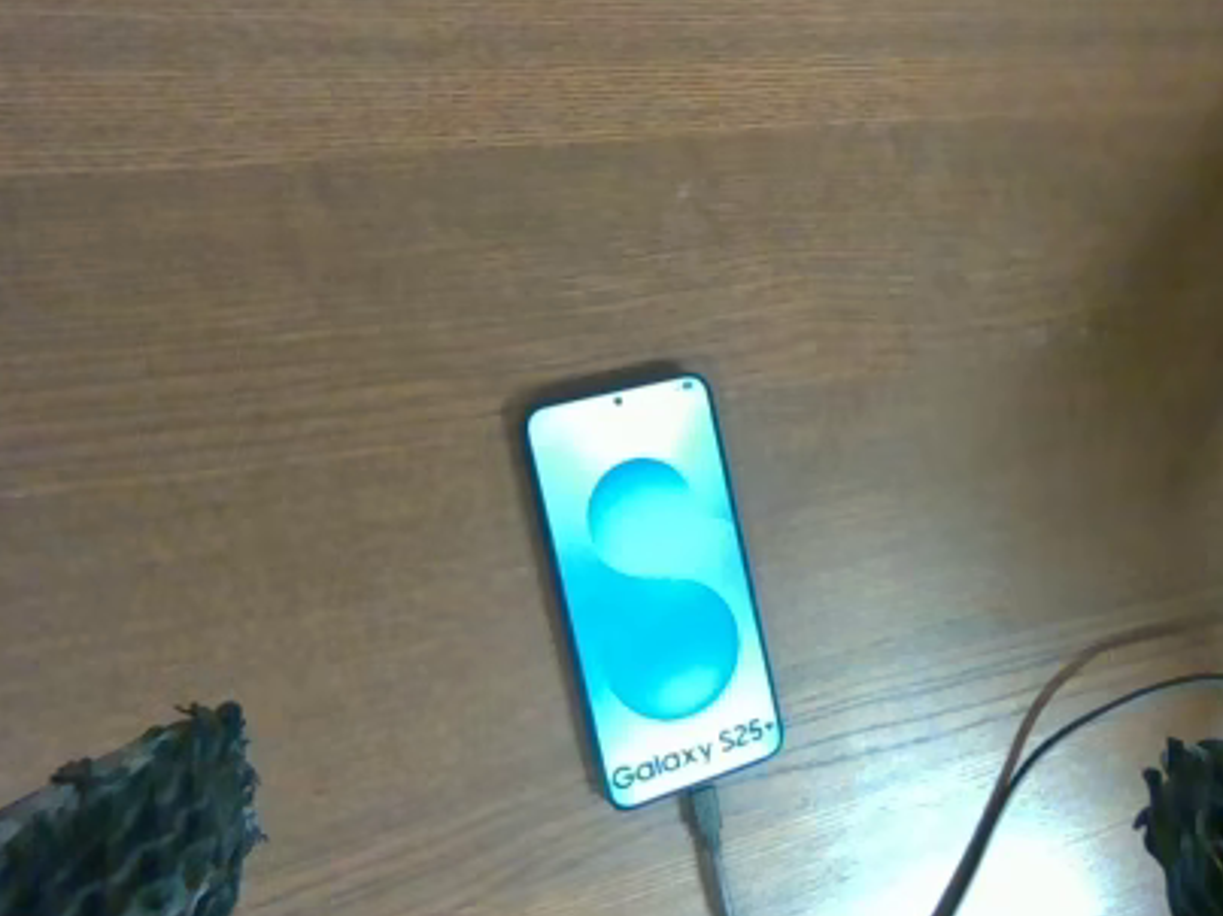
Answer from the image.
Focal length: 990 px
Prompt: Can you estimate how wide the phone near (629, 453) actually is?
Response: 7.4 cm

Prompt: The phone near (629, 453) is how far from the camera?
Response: 37.6 cm

